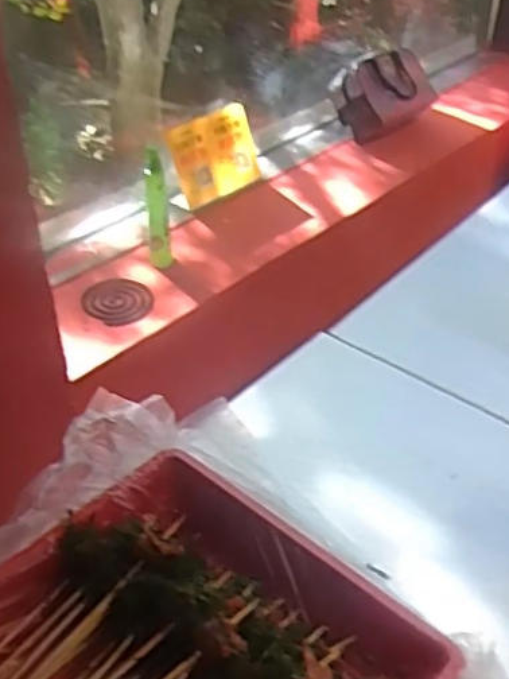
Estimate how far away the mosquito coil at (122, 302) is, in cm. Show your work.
Endpoints: (80, 302), (154, 302)
Physical span ≈ 11.8 cm
Span in pixels = 154 - 80 = 74 px
Focal length ≈ 790 px
Depth = focal length × physical span / span in pixels = 790 × 11.8 / 74 = 126.0 cm
